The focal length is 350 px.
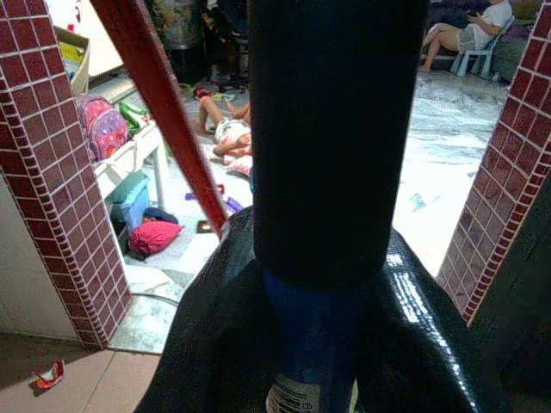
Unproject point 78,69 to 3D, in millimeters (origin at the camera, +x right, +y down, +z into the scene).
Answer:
(-598, -400, 1041)

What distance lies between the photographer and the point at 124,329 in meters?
0.95

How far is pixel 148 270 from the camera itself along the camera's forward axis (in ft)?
3.74

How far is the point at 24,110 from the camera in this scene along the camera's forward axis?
597 millimetres

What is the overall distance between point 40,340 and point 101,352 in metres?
0.17

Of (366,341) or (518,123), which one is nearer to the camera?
(366,341)

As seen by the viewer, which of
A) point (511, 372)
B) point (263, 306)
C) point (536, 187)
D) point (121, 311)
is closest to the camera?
point (263, 306)

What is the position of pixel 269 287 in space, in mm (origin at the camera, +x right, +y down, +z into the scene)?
(-1, 15, 62)

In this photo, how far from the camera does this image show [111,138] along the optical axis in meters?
0.97

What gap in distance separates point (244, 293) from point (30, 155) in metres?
0.72

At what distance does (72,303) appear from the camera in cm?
82.3

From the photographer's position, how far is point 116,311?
0.95 m

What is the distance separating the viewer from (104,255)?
0.88 meters

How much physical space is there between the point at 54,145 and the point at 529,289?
0.97m

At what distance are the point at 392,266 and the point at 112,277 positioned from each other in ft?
3.24

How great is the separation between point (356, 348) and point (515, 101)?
2.432ft

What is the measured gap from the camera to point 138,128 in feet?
3.71

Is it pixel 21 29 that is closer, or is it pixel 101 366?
pixel 21 29

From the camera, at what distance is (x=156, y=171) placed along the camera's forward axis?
1.29 metres

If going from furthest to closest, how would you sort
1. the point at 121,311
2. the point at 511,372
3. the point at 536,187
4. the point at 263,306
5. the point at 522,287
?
the point at 121,311 → the point at 511,372 → the point at 522,287 → the point at 536,187 → the point at 263,306

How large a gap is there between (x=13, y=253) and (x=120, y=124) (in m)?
0.45

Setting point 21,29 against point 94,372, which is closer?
point 21,29

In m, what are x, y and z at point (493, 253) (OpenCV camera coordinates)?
(0.415, 0.098, 0.671)
